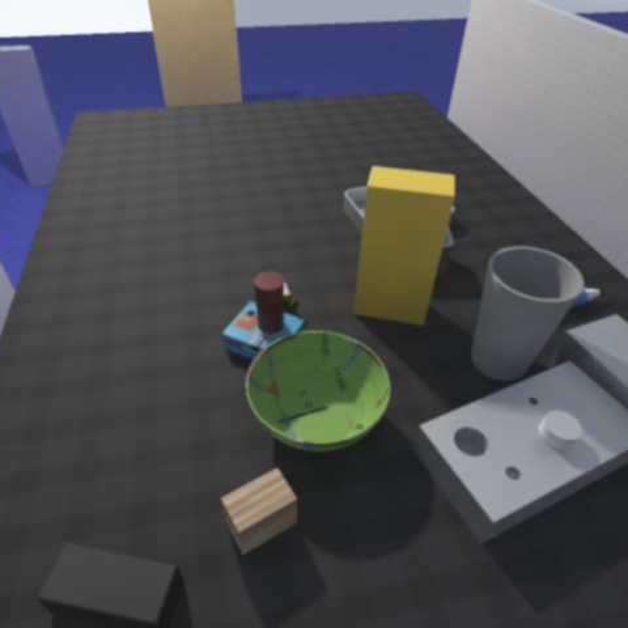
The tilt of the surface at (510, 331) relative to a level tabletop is 84 deg.
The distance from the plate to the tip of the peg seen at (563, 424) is 1.3 centimeters.
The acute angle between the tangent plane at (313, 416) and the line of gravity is 90 deg.
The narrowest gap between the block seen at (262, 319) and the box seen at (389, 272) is 5.9 centimeters.
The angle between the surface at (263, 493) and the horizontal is 0 deg.
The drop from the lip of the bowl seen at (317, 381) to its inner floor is 4.0 centimeters.
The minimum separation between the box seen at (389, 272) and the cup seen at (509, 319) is 4.3 centimeters.
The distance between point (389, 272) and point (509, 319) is 11.9 centimeters.
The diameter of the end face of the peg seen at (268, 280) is 2.6 centimeters.
